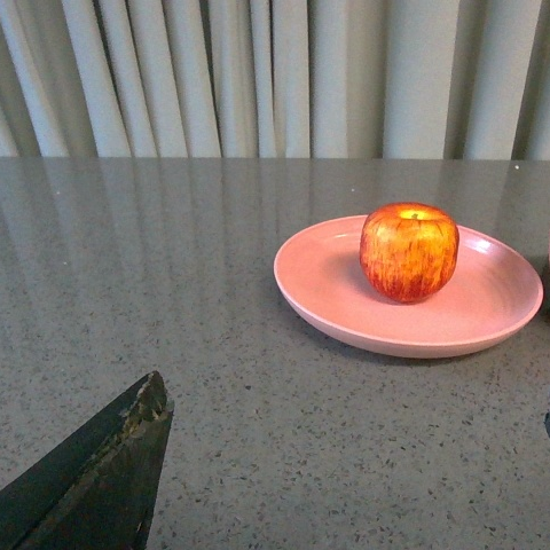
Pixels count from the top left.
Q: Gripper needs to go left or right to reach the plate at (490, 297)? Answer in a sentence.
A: Relative to the end effector, the plate at (490, 297) falls on the right.
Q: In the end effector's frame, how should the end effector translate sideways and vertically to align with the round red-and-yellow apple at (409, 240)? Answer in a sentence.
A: Aligning the claw with the round red-and-yellow apple at (409, 240) in the gripper's frame takes 5.6 centimetres right and 5.4 centimetres down.
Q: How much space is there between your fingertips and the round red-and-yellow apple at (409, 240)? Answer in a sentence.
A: Measured at the fingertips, my distance to the round red-and-yellow apple at (409, 240) is 20.5 centimetres.
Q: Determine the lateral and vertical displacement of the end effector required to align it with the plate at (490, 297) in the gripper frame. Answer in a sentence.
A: To line the gripper up with the plate at (490, 297) in its own frame, it should move 12.4 centimetres right and 10.6 centimetres down.
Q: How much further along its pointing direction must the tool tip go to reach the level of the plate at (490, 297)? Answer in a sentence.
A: Counting only the direction the gripper points, the plate at (490, 297) is ahead of the jaw tips by 20.4 centimetres.
